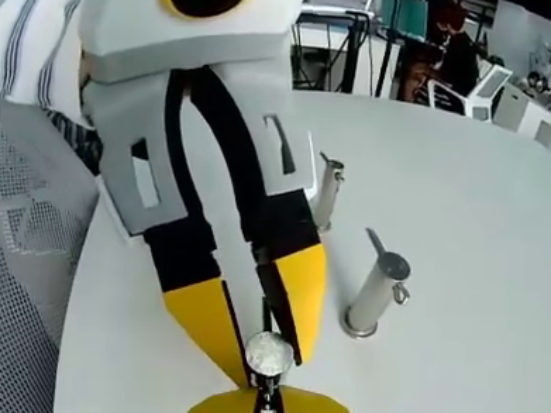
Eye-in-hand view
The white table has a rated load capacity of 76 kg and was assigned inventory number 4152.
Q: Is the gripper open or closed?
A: The gripper's yellow-tipped fingers are nearly closed, with their tips around a small object.
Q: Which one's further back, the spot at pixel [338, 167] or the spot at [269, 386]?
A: The spot at pixel [338, 167] is further away.
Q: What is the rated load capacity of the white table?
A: The rated load capacity of the white table is 76 kg.
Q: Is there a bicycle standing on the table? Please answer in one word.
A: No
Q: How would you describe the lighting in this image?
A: Bright and fairly even.
